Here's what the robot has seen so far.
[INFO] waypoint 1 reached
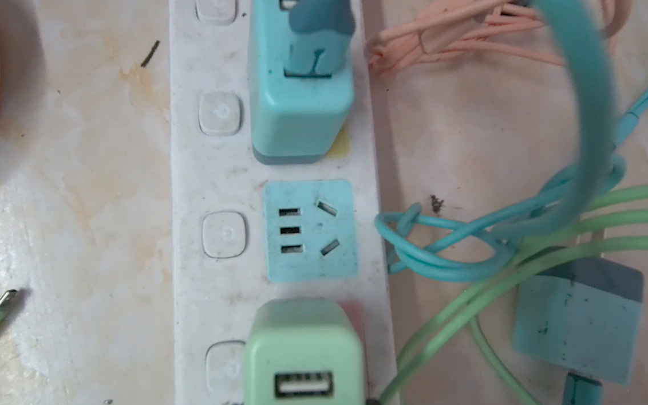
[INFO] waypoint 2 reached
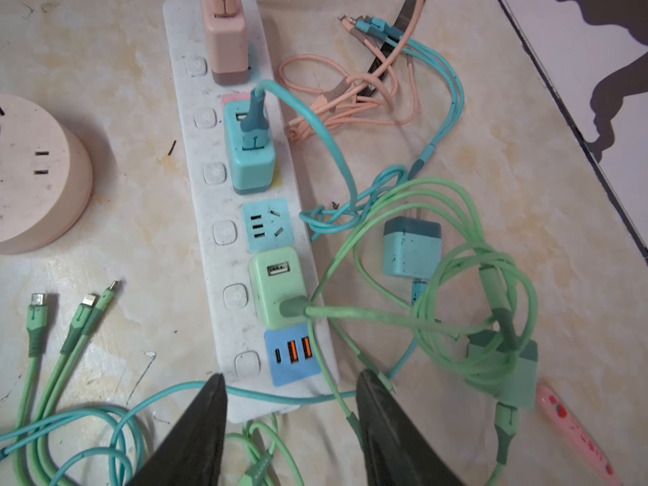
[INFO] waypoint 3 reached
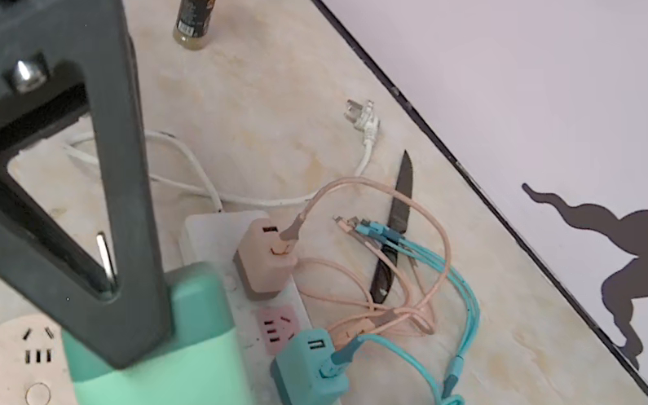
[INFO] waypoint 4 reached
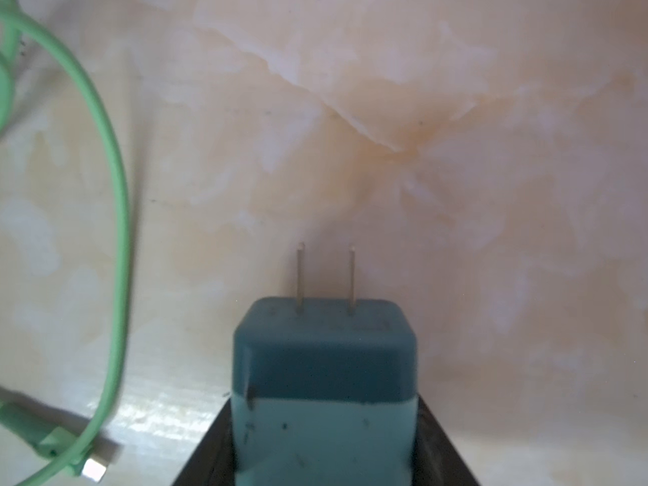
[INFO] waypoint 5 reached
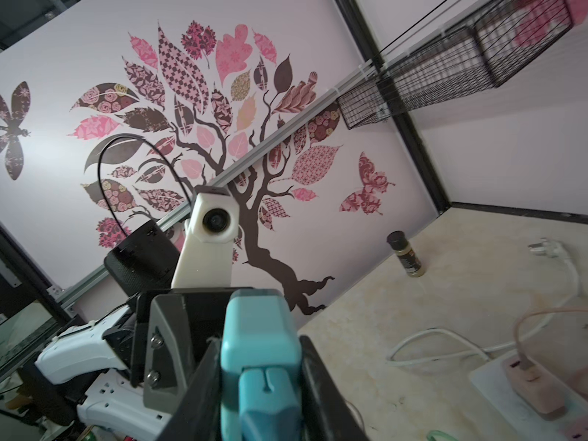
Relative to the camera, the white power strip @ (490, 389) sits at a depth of 37.2 centimetres.
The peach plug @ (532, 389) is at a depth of 31.4 centimetres.
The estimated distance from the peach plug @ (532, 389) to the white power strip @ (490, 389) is 6.8 centimetres.
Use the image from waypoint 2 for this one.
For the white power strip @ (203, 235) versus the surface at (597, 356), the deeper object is the surface at (597, 356).
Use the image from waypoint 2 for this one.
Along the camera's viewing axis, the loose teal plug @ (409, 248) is 22.8 centimetres out.
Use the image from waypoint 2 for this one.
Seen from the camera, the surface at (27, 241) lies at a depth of 16.0 centimetres.
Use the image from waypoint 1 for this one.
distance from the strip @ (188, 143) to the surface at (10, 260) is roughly 8.7 centimetres
